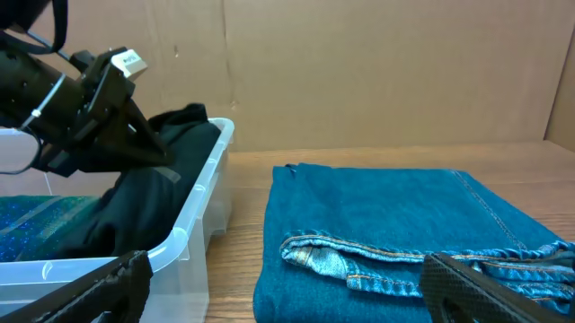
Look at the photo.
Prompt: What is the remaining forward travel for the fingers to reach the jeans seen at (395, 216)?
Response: 8.2 in.

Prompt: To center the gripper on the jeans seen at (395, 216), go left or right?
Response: Hmm, right.

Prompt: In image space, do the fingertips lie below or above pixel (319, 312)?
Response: In the photo, the fingertips are above pixel (319, 312).

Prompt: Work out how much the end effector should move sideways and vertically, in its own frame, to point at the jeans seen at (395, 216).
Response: Move 5.0 in to the right and 5.0 in down.

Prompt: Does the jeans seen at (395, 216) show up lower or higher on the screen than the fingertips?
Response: The jeans seen at (395, 216) is higher in the camera image.

